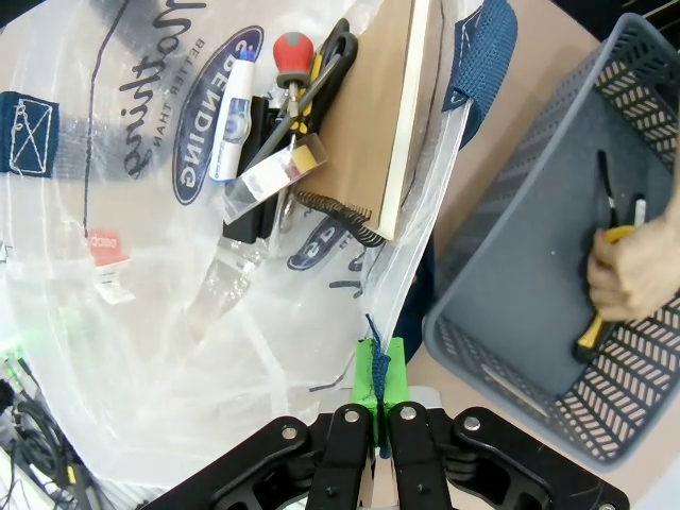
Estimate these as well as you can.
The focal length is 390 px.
the surface at (68, 476) / the surface at (425, 368) distance - 81.8 centimeters
lens-to-surface at (420, 435) distance - 9.3 centimeters
the surface at (68, 476) distance from lens - 62.1 centimeters
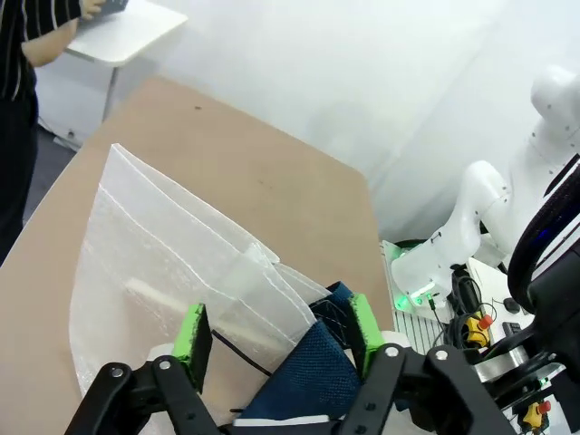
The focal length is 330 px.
the surface at (256, 66) / the surface at (440, 339) distance - 108.2 centimeters
lens-to-surface at (256, 66) distance - 108.1 centimeters
the surface at (176, 73) distance from lens - 109.8 centimeters
